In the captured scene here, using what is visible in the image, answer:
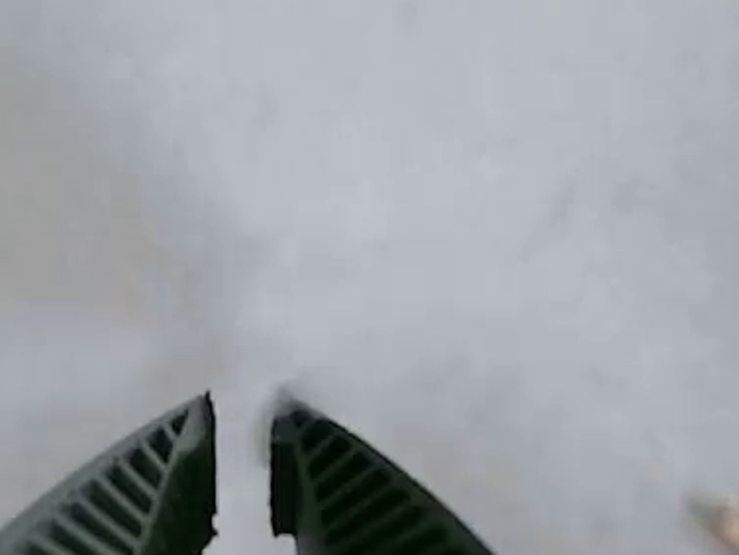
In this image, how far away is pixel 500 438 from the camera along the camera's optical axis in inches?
6.15

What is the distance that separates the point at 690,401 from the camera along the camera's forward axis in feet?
0.525

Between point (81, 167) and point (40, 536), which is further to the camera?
point (81, 167)

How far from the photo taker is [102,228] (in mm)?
141

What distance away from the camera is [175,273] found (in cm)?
14.4

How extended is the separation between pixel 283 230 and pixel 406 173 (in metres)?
0.022

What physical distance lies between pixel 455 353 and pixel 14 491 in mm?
78

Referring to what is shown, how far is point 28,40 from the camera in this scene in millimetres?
135

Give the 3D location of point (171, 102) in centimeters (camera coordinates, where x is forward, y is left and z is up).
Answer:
(14.0, 3.2, 2.8)

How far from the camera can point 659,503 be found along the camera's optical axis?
162 mm

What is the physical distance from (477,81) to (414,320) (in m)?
0.041

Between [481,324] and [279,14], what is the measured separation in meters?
0.061

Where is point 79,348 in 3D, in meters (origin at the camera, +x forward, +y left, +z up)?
(0.143, 0.048, -0.012)

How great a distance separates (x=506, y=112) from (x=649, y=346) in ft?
0.154

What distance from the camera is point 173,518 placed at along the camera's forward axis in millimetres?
104

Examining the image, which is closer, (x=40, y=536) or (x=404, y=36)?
(x=40, y=536)

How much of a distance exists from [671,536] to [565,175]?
0.066m

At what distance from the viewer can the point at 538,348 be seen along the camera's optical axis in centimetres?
15.5

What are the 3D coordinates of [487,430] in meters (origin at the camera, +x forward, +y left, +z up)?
(0.156, -0.020, -0.026)

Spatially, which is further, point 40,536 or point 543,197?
point 543,197

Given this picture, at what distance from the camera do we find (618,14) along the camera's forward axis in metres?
0.149
